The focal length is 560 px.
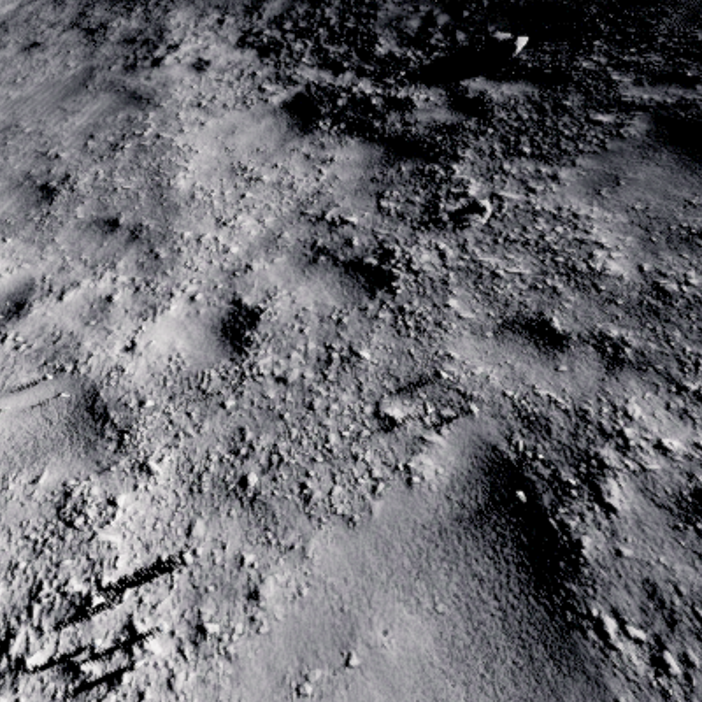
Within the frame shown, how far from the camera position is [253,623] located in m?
2.33

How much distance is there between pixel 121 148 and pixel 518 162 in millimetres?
4463

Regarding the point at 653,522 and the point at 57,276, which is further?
the point at 57,276

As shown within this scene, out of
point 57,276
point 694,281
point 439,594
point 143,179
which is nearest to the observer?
point 439,594

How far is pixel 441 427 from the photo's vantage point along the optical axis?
3017 millimetres

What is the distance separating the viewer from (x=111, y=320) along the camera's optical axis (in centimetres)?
415

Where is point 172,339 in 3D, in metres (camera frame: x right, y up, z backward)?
(-1.28, 0.08, -3.94)

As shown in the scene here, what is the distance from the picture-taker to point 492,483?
2.71 meters

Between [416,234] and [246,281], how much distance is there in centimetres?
141

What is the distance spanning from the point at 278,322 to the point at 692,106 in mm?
4391

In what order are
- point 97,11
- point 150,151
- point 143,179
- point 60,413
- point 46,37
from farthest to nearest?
point 97,11 > point 46,37 > point 150,151 > point 143,179 > point 60,413

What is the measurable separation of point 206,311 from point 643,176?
11.9 ft

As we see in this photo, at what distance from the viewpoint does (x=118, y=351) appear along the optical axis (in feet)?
12.5

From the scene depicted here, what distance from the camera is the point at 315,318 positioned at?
3.92 meters

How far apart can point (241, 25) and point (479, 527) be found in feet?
31.2

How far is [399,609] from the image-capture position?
2.30 m

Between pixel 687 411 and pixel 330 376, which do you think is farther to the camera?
pixel 330 376

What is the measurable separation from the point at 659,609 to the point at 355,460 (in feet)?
4.70

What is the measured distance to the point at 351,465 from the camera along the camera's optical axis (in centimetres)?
290

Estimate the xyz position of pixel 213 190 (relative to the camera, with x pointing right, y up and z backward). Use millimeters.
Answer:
(-1383, 1588, -5547)

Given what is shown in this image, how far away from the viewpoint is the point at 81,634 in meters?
2.31

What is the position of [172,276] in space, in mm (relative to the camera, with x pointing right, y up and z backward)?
(-1490, 614, -4611)
